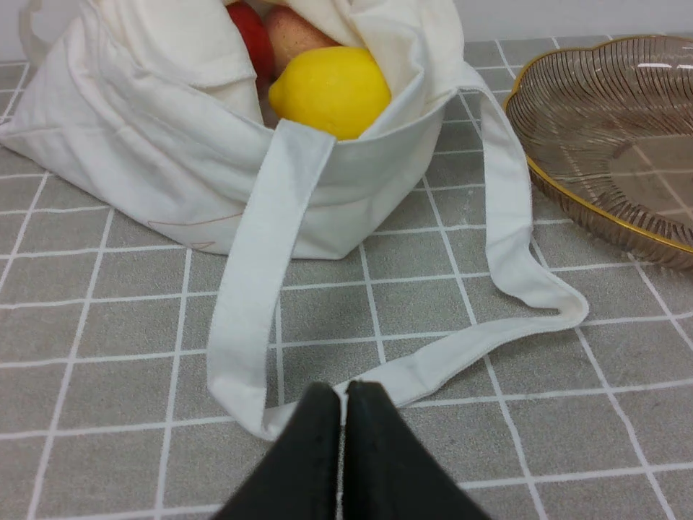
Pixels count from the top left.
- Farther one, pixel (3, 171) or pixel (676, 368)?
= pixel (3, 171)
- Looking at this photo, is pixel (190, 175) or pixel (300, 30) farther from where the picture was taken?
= pixel (300, 30)
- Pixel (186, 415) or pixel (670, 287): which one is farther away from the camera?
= pixel (670, 287)
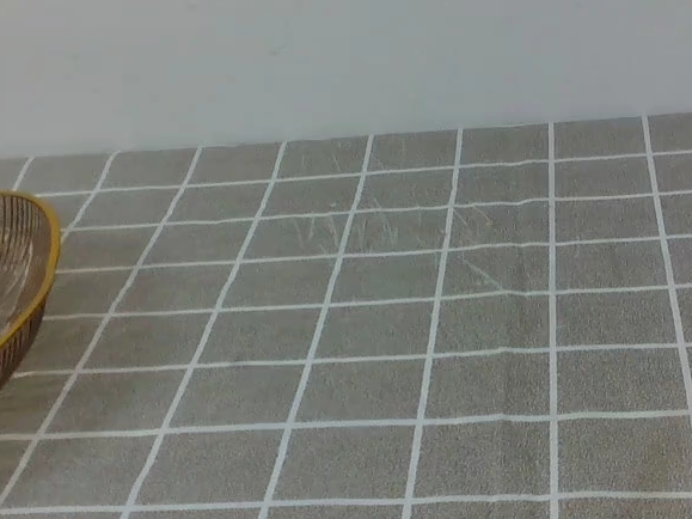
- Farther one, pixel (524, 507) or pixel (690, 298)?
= pixel (690, 298)
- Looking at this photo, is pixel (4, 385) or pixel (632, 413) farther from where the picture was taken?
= pixel (4, 385)
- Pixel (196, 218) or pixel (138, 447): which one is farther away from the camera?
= pixel (196, 218)
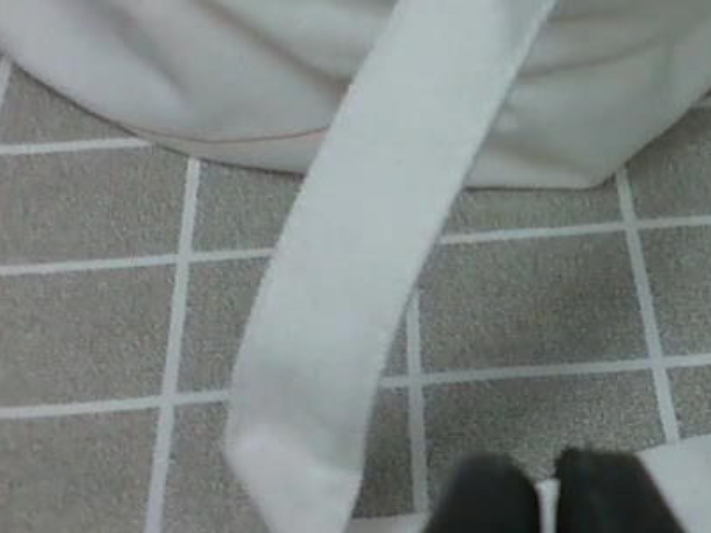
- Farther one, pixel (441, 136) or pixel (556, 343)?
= pixel (556, 343)
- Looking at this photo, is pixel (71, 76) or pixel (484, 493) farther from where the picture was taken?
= pixel (71, 76)
